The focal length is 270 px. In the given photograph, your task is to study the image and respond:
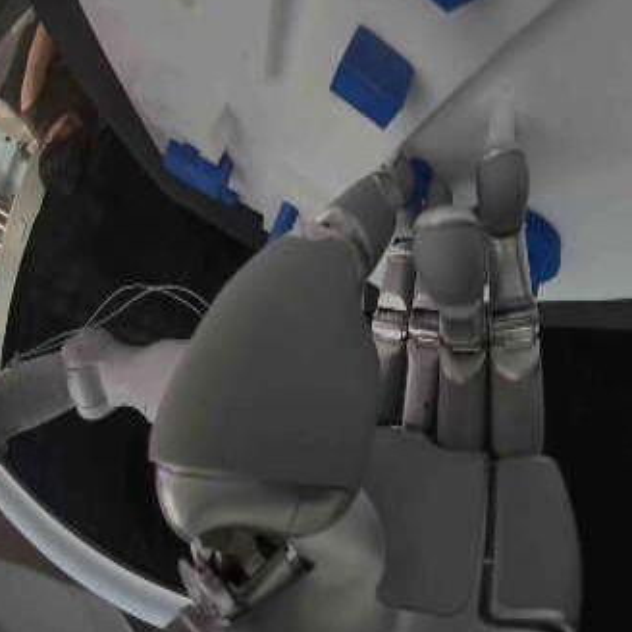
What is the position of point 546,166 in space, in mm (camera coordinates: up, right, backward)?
(44, 88, -69)

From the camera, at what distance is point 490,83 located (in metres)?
0.057

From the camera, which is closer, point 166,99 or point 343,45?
point 343,45

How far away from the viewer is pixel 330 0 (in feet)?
0.177

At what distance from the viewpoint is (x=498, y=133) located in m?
0.062

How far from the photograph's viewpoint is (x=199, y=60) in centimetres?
10.0

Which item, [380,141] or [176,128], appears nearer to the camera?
[380,141]

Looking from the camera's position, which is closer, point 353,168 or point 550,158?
point 550,158

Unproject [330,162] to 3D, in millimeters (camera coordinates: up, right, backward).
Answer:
(71, 7, -142)

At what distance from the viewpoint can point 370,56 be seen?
5.6 centimetres

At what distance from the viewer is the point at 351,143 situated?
11.6cm

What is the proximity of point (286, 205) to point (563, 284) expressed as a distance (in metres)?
0.202

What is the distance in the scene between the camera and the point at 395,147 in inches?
4.04

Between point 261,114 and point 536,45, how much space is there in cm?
13.1

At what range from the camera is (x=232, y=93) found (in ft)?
0.385

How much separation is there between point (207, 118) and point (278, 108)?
61mm

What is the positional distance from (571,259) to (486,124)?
88 mm

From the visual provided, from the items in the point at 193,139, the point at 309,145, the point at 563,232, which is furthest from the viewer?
the point at 193,139

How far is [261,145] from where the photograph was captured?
0.159 metres

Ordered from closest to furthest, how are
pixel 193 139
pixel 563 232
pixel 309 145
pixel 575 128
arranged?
pixel 575 128 → pixel 563 232 → pixel 309 145 → pixel 193 139

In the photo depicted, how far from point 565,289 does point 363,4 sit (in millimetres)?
175

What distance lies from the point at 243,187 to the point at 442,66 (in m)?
0.223

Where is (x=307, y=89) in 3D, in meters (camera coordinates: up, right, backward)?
(0.076, -0.006, -0.095)
